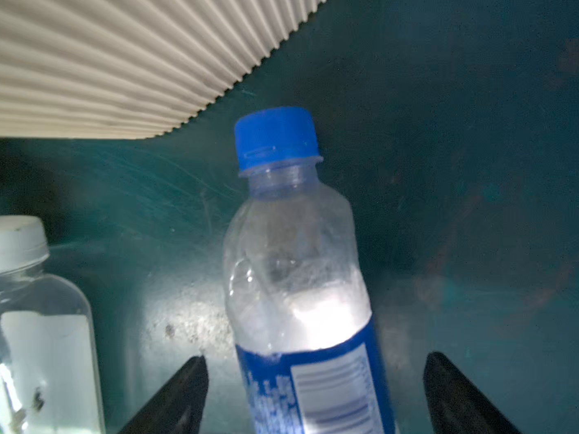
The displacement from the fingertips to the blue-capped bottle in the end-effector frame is zero centimetres to the left, three centimetres up and zero centimetres forward.
